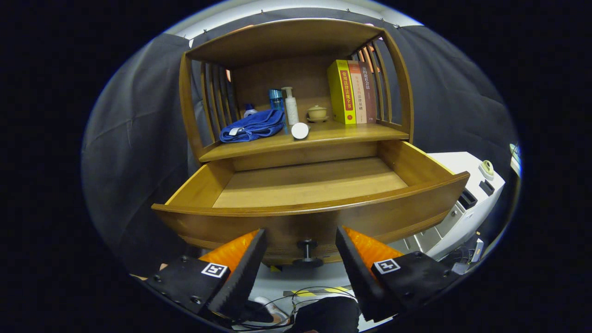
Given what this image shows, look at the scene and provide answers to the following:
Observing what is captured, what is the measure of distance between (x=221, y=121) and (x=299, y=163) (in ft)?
1.089

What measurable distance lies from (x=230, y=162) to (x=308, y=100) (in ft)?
1.427

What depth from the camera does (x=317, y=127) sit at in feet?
1.547

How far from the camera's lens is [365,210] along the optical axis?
0.137m

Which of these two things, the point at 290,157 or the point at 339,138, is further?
the point at 290,157

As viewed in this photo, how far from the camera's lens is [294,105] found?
1.859 ft

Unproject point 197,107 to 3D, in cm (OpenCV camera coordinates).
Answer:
(-71.6, -52.5, 77.7)

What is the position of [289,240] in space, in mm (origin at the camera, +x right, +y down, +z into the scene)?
(-12, 89, 157)

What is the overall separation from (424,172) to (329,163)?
0.301m

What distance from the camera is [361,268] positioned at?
0.070 meters

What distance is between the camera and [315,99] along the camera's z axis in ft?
1.919

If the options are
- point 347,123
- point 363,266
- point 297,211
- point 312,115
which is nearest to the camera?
point 363,266

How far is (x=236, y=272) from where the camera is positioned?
0.067m

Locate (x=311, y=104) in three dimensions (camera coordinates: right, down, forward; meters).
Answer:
(0.050, -0.339, 0.598)

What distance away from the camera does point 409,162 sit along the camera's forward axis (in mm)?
302

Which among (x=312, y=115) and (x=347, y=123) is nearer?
(x=347, y=123)

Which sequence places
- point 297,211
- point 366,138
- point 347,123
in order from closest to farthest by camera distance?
1. point 297,211
2. point 366,138
3. point 347,123

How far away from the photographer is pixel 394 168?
379mm

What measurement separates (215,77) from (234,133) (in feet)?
1.022

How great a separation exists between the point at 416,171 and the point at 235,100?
2.402 ft

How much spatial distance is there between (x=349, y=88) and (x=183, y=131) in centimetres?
99.1

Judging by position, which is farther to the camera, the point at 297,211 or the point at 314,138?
the point at 314,138

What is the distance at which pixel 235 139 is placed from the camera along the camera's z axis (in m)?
0.431
